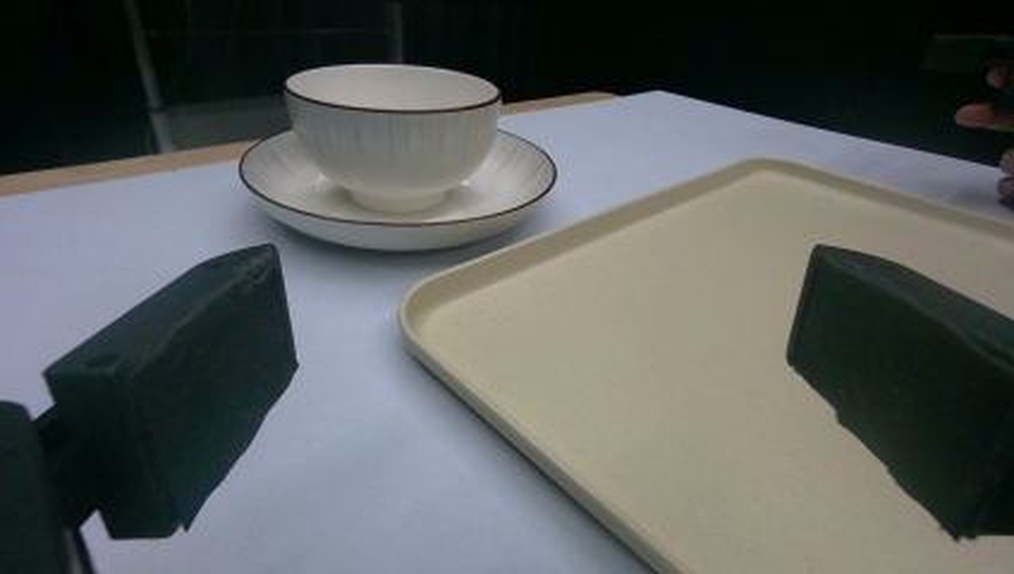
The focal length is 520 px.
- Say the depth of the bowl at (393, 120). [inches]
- 9.4 inches
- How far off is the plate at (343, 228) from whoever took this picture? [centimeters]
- 23.9 centimeters
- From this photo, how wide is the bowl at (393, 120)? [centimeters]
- 9.9 centimeters
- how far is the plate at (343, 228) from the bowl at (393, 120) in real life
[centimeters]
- 5.5 centimeters
